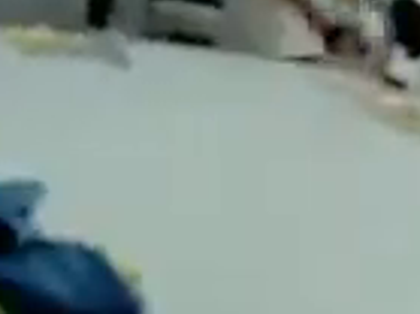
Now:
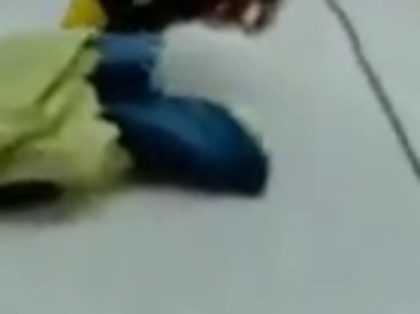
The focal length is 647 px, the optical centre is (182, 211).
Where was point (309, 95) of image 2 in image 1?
[201, 225]
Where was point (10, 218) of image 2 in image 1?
out of view
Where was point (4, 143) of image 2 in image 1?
out of view
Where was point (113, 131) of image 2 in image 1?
out of view
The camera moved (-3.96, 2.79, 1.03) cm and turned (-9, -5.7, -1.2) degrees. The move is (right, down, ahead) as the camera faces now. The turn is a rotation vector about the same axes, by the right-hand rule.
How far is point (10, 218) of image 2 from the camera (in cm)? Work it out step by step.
Match in image 1: out of view, so can't triangulate
Depth ≈ 32.9 cm
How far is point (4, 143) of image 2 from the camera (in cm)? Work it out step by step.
Match in image 1: out of view, so can't triangulate
Depth ≈ 31.2 cm
